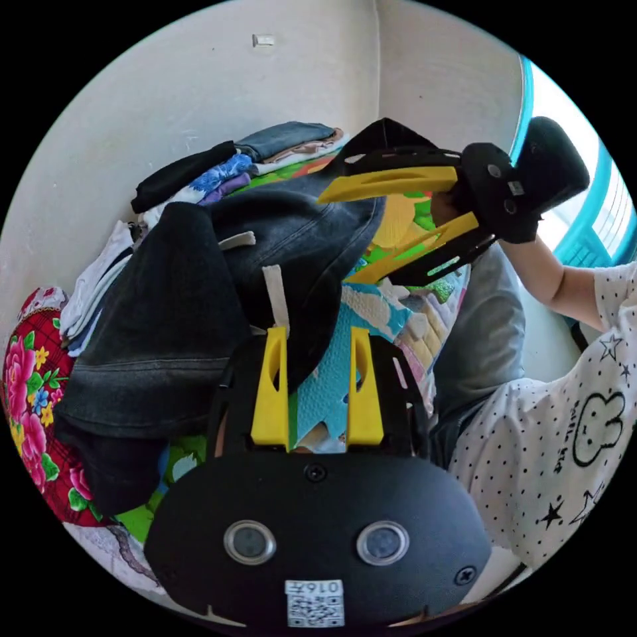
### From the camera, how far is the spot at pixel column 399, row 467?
about 4.5 cm

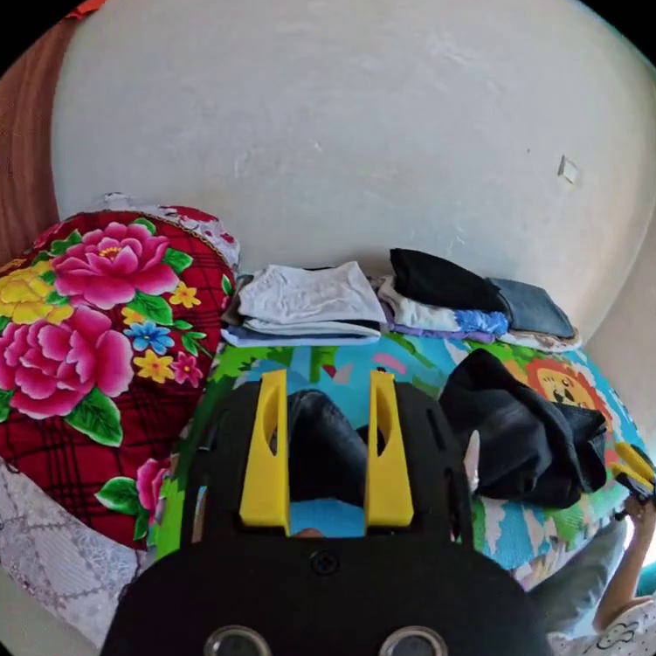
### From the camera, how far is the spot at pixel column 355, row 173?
about 76.8 cm

